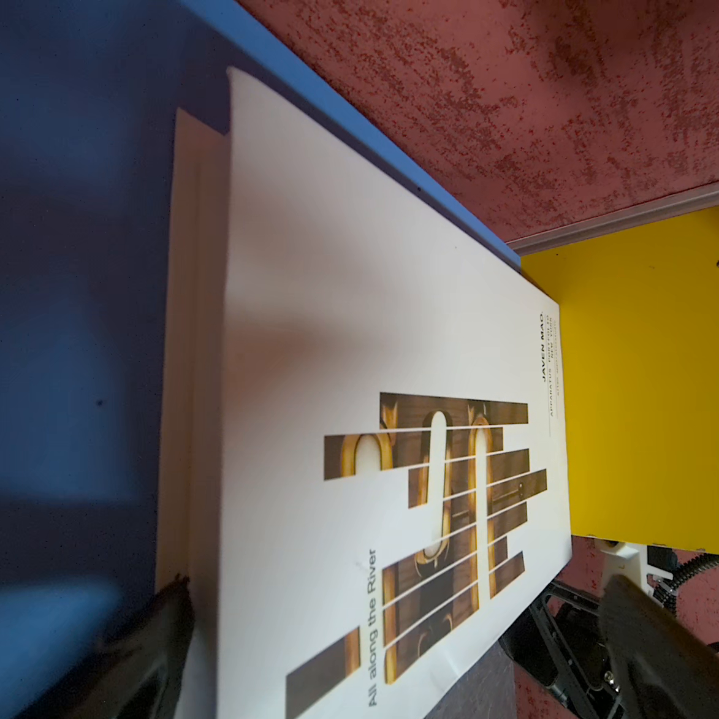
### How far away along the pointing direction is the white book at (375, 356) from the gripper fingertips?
52 mm

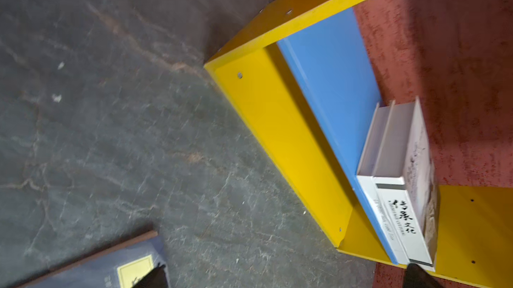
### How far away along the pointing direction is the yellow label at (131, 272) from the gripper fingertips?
96 mm

